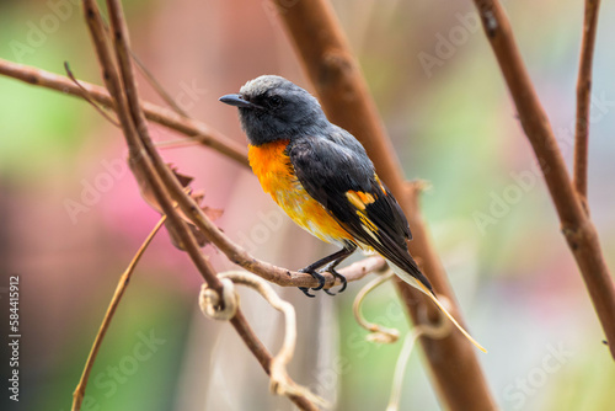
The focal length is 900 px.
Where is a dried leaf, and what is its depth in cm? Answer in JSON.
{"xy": [192, 193], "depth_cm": 34.6}
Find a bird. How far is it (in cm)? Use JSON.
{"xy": [325, 181], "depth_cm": 37.7}
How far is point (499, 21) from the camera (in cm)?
41.4
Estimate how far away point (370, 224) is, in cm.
38.0
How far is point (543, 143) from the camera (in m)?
0.424
